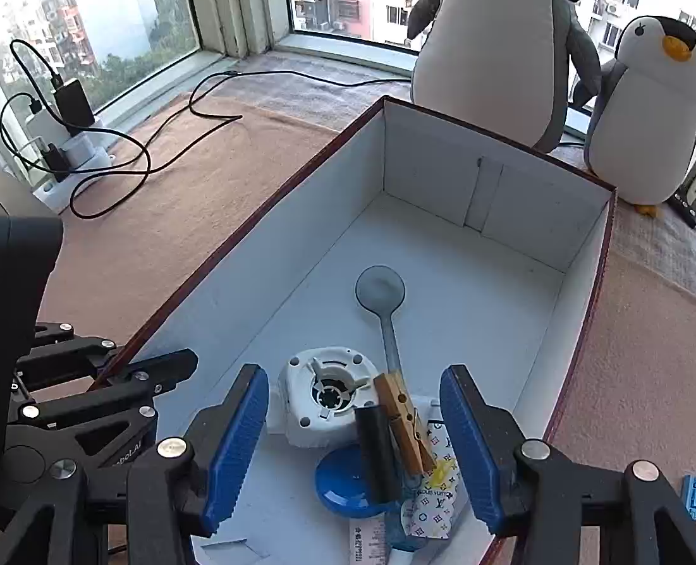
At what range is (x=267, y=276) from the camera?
0.251m

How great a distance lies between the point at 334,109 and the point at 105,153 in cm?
29.8

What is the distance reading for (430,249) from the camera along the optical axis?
0.318 metres

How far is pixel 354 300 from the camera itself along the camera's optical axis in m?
0.293

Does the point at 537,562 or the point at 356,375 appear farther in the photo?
the point at 356,375

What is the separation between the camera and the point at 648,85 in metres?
0.250

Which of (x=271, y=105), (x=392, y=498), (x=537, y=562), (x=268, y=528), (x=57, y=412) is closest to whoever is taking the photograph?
(x=537, y=562)

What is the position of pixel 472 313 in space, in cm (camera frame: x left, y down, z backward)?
(-9.4, 2.4, -28.3)

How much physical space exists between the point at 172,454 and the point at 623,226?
0.425 metres

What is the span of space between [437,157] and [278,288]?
15.9 centimetres

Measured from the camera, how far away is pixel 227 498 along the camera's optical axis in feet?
0.242

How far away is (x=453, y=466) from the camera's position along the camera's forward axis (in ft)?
0.632

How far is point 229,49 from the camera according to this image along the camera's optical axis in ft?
1.815

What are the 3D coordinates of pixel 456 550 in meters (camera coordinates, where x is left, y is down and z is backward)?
(-0.053, 0.134, -0.155)

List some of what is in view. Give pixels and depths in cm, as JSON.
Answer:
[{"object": "grey spoon", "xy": [382, 301], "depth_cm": 28.1}, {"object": "wooden clothespin", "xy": [404, 420], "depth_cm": 19.1}, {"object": "black cylinder", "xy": [376, 451], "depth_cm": 18.3}, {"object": "white plug adapter", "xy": [325, 397], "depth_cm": 20.9}, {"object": "blue lid", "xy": [345, 479], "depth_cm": 19.8}, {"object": "pink tube", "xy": [368, 550], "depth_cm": 17.9}]

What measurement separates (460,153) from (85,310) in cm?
34.8

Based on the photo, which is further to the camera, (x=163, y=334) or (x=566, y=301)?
(x=566, y=301)

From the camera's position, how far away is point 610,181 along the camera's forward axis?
1.114 ft
